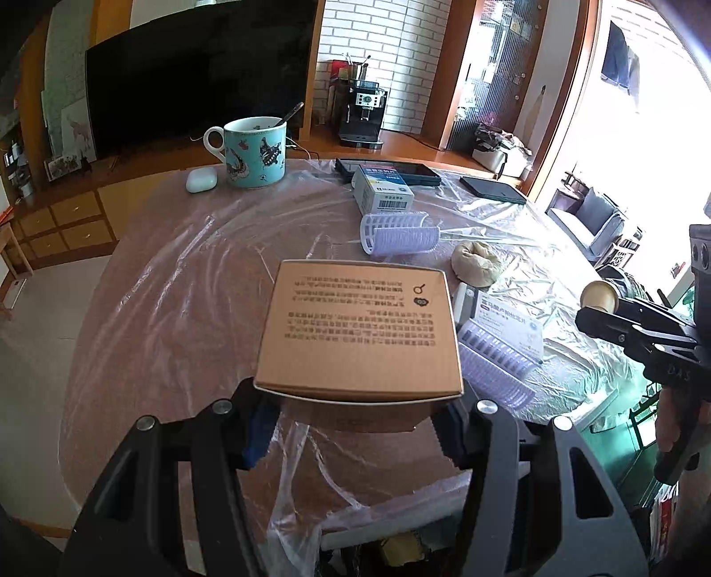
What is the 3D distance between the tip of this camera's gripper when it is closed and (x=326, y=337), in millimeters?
60

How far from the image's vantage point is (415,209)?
1.110 ft

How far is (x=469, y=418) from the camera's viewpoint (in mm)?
71

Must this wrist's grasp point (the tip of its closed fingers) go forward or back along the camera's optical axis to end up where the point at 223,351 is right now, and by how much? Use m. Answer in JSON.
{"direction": "forward", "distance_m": 0.044}

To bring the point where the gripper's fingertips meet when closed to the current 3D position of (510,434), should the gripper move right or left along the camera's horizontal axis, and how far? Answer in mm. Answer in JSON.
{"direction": "right", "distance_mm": 44}

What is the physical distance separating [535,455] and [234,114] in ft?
4.987

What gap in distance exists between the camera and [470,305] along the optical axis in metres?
0.215

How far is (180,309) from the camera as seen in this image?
0.189 metres

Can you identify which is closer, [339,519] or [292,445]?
[339,519]

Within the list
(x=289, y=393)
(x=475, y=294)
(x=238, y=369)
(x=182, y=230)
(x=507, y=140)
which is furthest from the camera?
(x=507, y=140)

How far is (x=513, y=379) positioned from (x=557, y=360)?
0.112m

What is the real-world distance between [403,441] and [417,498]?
40mm

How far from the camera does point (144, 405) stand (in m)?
0.133

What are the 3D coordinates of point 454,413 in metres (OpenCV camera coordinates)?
(0.031, 0.038, 0.073)

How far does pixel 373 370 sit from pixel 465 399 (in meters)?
0.036

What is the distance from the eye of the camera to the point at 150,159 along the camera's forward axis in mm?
1029

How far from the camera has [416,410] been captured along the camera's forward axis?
2.94 inches

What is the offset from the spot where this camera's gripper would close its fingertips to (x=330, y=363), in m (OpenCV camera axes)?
(-0.006, -0.015, -0.061)

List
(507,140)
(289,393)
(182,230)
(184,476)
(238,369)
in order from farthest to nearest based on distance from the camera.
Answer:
(507,140) > (182,230) > (238,369) > (184,476) > (289,393)

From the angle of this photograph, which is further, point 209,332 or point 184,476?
point 209,332

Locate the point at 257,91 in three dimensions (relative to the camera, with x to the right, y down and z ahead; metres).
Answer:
(-0.458, -0.962, 1.008)

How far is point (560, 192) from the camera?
1785 millimetres

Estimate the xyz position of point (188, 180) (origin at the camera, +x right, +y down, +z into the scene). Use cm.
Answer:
(-22.1, -14.7, 30.0)

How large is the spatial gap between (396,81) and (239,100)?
99.9cm

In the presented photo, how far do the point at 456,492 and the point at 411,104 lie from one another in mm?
1983

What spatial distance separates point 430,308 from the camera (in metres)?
0.082

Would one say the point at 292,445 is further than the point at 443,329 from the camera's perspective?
Yes
